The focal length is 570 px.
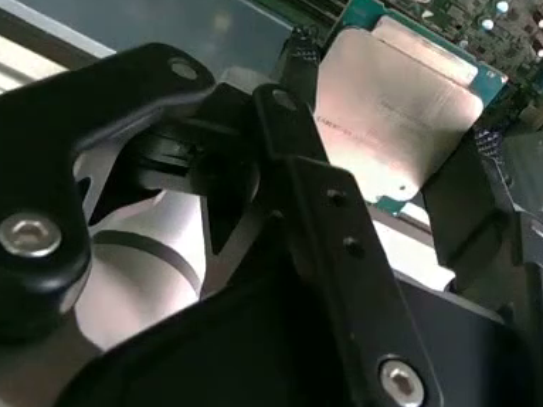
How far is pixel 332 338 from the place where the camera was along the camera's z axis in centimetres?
6.6

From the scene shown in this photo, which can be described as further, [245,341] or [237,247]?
[237,247]

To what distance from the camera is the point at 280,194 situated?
88 millimetres

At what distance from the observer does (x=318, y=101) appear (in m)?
0.14

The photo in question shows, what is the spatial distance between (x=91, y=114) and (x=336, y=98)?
0.225ft

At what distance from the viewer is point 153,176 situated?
10.6cm

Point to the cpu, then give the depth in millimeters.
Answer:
(400, 116), 140 millimeters

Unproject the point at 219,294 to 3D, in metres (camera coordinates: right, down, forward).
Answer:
(-0.007, 0.011, 0.075)

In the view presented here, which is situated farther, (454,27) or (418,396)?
(454,27)

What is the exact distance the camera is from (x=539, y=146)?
1.106 feet

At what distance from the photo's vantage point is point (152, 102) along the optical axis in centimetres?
9.5

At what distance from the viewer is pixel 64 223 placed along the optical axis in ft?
0.23

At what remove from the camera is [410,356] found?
0.218 feet

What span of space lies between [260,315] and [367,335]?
15 mm

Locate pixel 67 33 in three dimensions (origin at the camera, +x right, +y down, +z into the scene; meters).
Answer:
(-0.084, -0.071, 0.238)

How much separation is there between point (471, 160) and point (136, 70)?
8.2cm

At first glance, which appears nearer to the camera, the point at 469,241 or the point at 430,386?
the point at 430,386

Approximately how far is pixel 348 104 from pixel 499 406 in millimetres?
84
